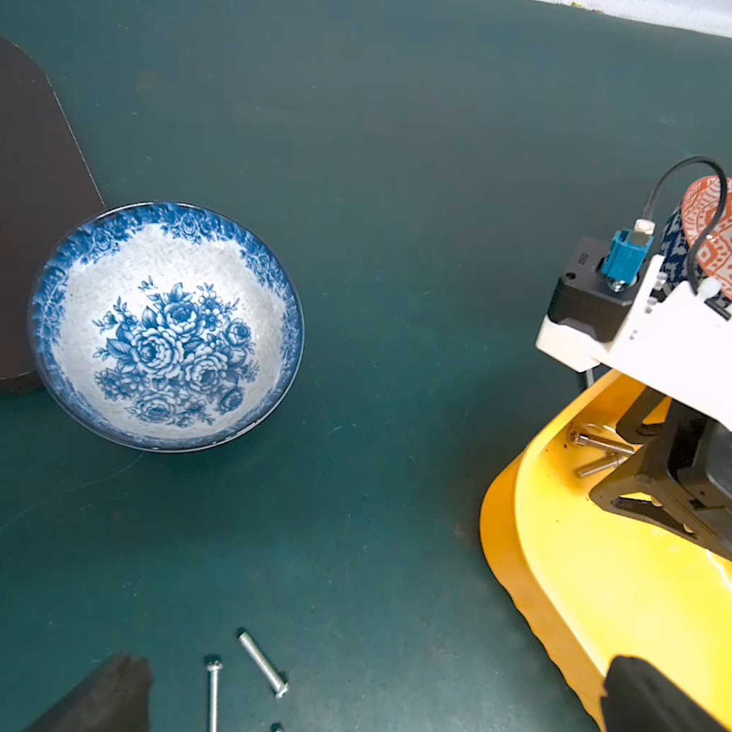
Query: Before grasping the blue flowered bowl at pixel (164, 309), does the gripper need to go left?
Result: yes
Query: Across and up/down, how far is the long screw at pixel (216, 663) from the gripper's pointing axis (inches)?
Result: It's 3.0 in left and 4.4 in down in the gripper's frame.
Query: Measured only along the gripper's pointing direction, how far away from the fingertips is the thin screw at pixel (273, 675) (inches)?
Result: Approx. 3.5 in.
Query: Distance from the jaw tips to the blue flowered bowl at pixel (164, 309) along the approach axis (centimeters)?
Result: I'd say 19.2 cm.
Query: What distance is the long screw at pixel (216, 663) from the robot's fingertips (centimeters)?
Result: 16.2 cm from the fingertips.
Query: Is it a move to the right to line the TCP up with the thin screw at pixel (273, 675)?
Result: no
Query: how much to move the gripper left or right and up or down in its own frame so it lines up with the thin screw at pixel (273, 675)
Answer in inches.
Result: Shift 2.0 in left and 4.7 in down.
